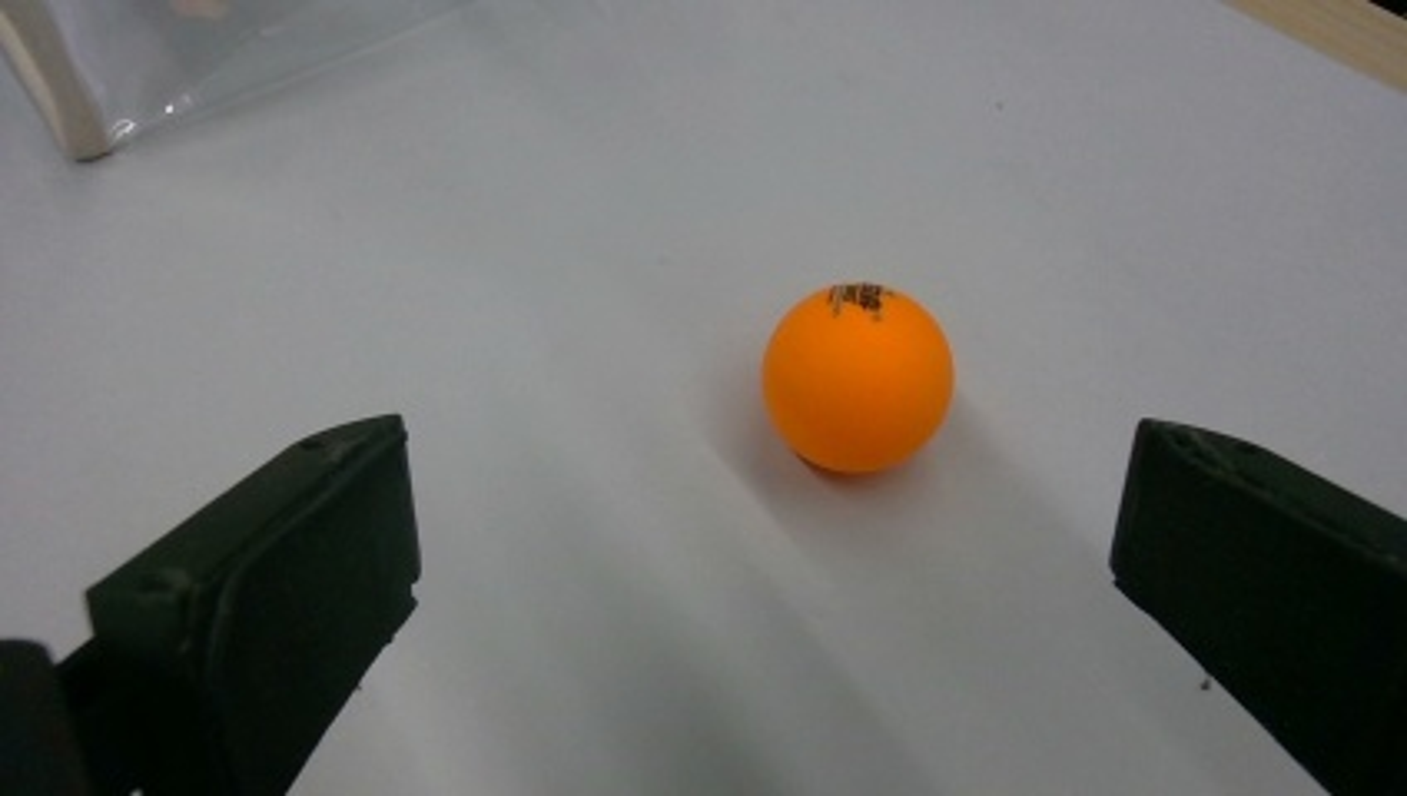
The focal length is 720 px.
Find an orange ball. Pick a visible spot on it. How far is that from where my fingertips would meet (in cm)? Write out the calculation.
Where the fingertips would meet: at (759, 439), depth ~ 11.2 cm
Orange ball: at (857, 363), depth ~ 13.6 cm
Ahead = object depth - fingertip depth = 13.6 - 11.2 = 2.4 cm
Right of the fingertips ~ 2.0 cm
Down from the fingertips ~ -1.3 cm
Distance = sqrt(ahead**2 + right**2 + down**2) = sqrt(2.4**2 + 2.0**2 + (-1.3)**2) = 3.4 cm
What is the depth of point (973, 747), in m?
0.135
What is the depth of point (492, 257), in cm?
19.0
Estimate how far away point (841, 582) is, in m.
0.150
